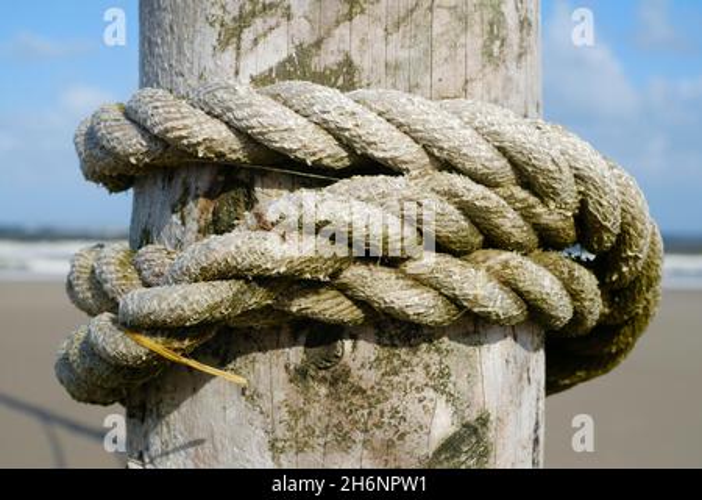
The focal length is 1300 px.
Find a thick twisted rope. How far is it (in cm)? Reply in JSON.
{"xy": [431, 166], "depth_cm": 75.6}
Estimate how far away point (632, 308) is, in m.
0.909
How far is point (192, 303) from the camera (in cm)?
72.7
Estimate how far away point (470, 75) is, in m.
0.769
